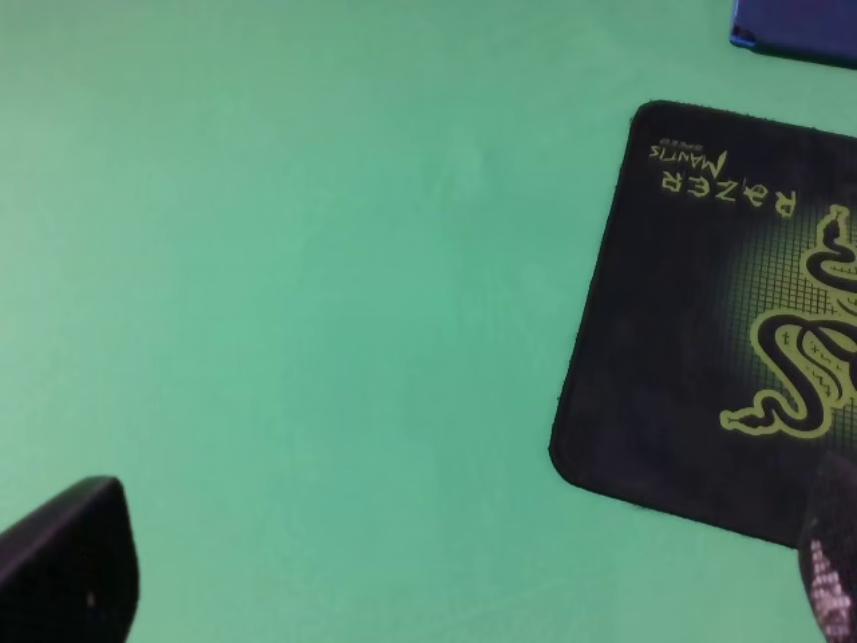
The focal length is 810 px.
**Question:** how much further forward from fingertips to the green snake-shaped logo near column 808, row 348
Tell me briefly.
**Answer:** Approximately 256 mm.

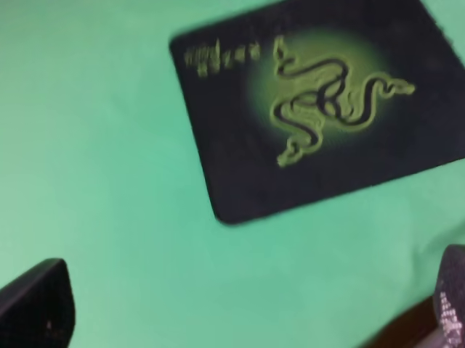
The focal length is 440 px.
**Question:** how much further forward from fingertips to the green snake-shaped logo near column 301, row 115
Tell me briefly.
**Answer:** Approximately 325 mm.

